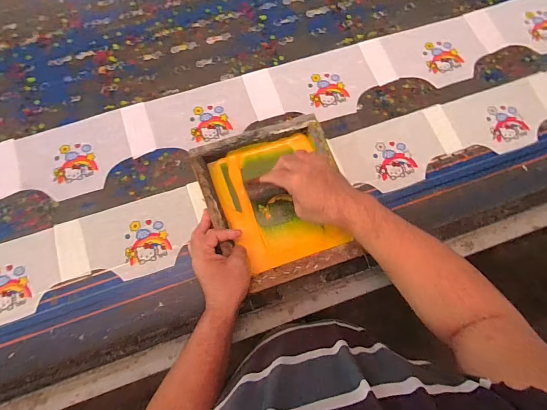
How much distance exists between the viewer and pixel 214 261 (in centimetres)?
52.0

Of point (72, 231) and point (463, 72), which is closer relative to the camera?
point (72, 231)

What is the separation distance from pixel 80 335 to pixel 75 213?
0.21 meters

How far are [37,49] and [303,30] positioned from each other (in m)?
0.56

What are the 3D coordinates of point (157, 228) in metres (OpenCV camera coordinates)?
(-0.210, 0.042, 0.613)

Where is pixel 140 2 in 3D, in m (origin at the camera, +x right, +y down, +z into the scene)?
(-0.293, -0.447, 0.747)

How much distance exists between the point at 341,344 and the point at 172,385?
9.34 inches

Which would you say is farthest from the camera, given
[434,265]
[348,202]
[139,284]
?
[139,284]

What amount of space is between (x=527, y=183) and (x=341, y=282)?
0.42m

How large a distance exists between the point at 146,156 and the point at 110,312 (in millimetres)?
289

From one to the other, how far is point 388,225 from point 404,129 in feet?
0.95

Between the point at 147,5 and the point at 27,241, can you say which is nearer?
the point at 27,241

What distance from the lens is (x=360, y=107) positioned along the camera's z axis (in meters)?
0.69

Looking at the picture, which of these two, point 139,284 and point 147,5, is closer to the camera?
point 139,284

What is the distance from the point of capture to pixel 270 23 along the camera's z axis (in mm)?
743

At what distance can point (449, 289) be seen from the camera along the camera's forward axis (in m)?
0.43

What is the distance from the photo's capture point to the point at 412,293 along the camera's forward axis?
461 millimetres

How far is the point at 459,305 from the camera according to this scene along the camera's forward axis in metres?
0.43

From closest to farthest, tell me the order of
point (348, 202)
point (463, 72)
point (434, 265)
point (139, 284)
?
point (434, 265) → point (348, 202) → point (139, 284) → point (463, 72)

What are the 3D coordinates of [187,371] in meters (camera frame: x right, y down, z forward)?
(-0.120, 0.233, 0.474)

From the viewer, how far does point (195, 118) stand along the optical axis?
0.67 metres

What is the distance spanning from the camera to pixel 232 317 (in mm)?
508

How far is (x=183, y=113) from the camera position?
674 millimetres
